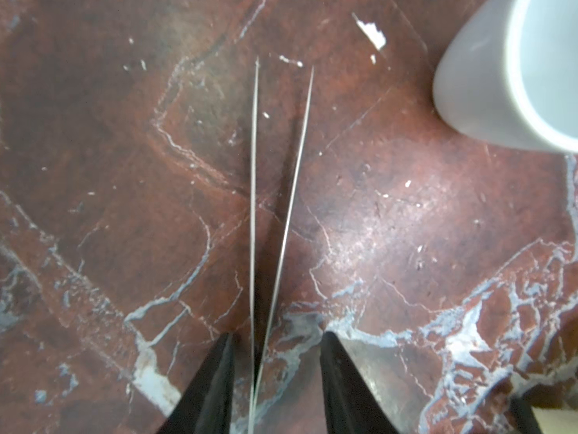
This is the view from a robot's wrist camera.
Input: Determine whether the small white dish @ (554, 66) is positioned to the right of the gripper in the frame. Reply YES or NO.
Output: YES
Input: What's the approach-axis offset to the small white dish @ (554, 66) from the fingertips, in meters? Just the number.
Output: 0.02
